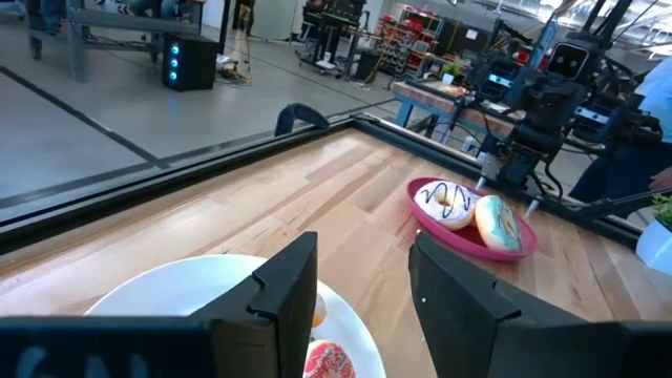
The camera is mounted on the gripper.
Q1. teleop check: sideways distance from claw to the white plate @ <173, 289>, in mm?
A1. 137 mm to the left.

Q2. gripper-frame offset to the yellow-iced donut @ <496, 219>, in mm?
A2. 195 mm to the right, then 129 mm down, then 308 mm forward.

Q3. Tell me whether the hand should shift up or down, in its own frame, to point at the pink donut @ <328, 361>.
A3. Down.

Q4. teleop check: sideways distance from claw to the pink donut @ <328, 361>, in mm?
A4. 17 mm to the left.

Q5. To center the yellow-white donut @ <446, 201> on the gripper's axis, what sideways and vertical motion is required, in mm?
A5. 139 mm to the right, then 117 mm down.

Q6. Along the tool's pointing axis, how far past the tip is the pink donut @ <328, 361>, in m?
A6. 0.068 m.

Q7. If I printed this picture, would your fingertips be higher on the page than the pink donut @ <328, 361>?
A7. Yes.

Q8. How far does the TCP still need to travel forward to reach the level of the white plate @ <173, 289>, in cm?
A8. 12.2 cm.

